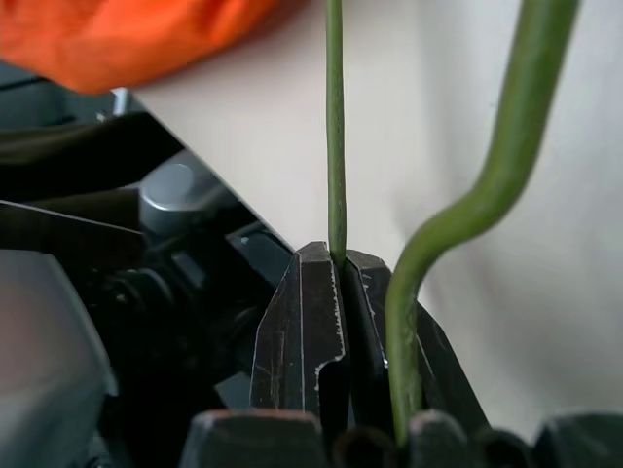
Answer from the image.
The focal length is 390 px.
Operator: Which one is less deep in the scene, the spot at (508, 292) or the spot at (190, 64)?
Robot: The spot at (508, 292).
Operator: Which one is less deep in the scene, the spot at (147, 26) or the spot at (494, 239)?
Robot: The spot at (494, 239).
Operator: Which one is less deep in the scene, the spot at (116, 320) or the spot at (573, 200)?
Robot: The spot at (573, 200).
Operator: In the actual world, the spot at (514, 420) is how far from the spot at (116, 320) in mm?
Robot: 262 mm.
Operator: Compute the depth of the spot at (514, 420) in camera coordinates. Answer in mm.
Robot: 117 mm.
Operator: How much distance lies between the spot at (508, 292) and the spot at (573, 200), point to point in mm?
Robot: 31 mm.
